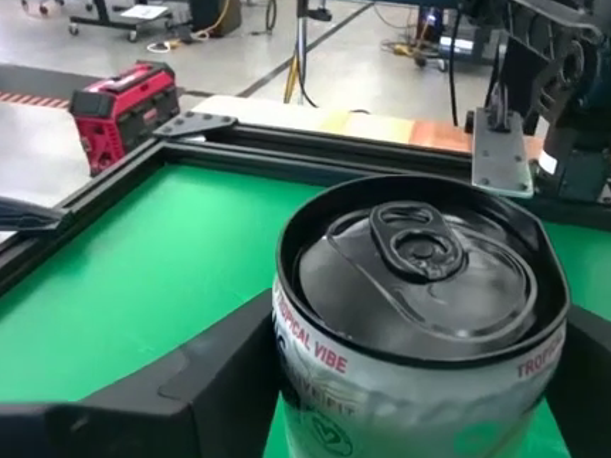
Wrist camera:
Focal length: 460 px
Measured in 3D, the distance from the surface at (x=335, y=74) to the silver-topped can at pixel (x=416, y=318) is 11.8 ft.
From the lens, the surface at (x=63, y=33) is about 13.6 ft away.
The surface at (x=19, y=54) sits 12.0 ft from the camera.
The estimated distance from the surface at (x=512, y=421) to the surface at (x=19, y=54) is 14.3 ft.
